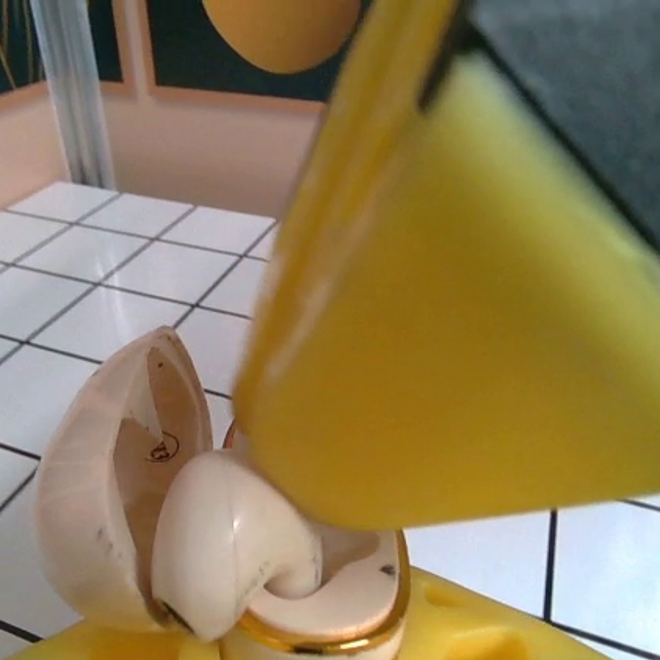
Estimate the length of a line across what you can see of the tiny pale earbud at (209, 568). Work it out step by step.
True size ≈ 1.5 cm
Edge pixels: (167, 611), (282, 495)
Size in the image = √((282 − 167)² + (611 − 495)²) = 163 px
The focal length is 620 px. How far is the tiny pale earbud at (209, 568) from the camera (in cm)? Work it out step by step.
Depth = focal length × true size ÷ size in the image = 620 × 1.5 ÷ 163 = 5.7 cm
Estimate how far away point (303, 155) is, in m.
0.692
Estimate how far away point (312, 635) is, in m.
0.062
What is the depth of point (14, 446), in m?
0.400
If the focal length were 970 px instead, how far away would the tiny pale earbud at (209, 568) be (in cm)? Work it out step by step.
Depth = focal length × true size ÷ size in the image = 970 × 1.5 ÷ 163 = 8.9 cm
